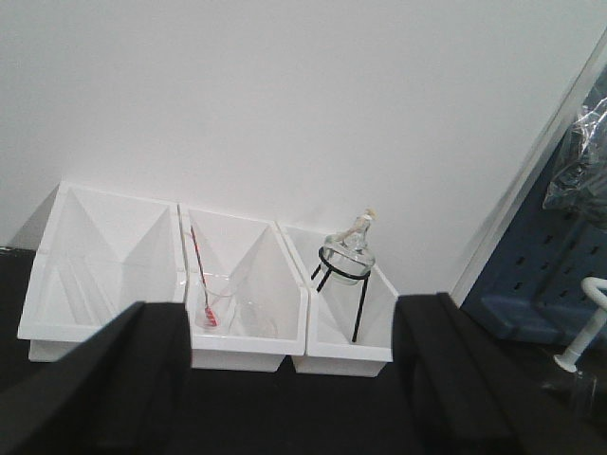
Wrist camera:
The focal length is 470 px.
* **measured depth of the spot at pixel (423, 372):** 3.5 in
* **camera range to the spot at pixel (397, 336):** 4.3 in
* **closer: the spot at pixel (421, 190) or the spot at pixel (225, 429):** The spot at pixel (225, 429)
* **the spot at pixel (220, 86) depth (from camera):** 24.8 in
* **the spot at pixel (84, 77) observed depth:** 22.8 in
